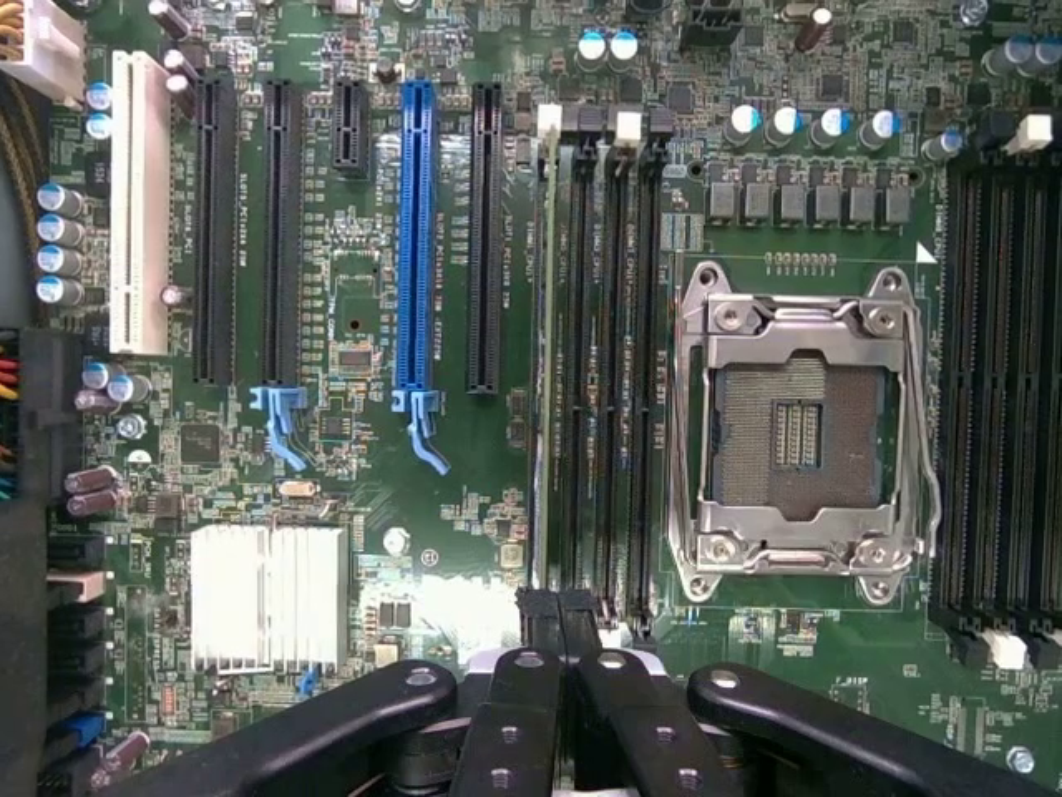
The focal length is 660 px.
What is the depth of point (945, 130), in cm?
19.7
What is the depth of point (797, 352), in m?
0.195
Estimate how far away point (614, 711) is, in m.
0.089
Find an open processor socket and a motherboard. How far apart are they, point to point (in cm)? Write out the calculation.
Open processor socket: at (807, 435), depth ≈ 19.7 cm
Motherboard: at (364, 298), depth ≈ 20.0 cm
Gap across the image ≈ 14.1 cm
Depth gap = 20.0 − 19.7 = 0.3 cm
Total distance = √(gap across the image² + depth gap²) = √(14.1² + 0.3²) = 14.1 cm
